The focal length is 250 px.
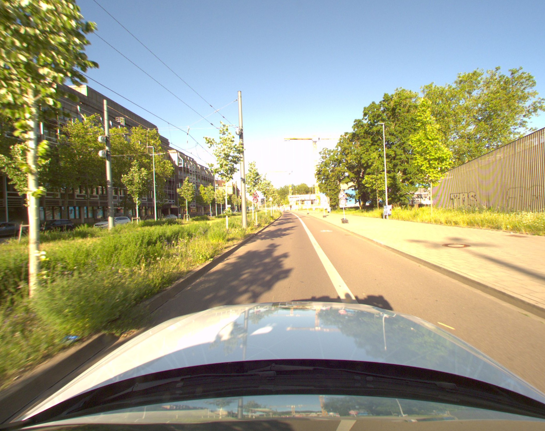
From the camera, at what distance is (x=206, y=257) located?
686cm

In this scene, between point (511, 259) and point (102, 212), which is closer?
point (511, 259)

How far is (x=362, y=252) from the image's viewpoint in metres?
8.31

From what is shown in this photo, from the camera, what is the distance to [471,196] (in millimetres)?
23047

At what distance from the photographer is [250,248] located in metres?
9.81

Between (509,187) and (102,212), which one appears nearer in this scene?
(509,187)

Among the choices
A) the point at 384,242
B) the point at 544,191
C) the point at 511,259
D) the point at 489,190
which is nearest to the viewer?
the point at 511,259

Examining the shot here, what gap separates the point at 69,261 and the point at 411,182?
36.7 metres

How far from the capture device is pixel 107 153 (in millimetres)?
39672

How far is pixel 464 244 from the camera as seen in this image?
7.81 m

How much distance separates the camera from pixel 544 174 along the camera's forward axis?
1533 cm

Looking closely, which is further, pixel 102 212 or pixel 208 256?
pixel 102 212

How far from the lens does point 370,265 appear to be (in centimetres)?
637

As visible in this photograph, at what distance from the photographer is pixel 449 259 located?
20.0 feet

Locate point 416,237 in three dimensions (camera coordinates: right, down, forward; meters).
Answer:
(5.97, 0.91, 10.03)

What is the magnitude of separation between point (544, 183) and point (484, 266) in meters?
17.1

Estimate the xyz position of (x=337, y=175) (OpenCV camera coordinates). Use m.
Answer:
(13.41, -8.08, 50.18)

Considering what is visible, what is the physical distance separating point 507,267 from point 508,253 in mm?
1674

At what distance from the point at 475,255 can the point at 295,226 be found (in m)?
15.5

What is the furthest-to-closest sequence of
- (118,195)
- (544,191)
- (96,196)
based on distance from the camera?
1. (118,195)
2. (96,196)
3. (544,191)

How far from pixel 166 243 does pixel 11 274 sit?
15.1ft

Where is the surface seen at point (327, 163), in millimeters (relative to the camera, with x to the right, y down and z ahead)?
(11403, -10511, 50673)

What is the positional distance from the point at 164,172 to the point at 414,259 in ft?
154
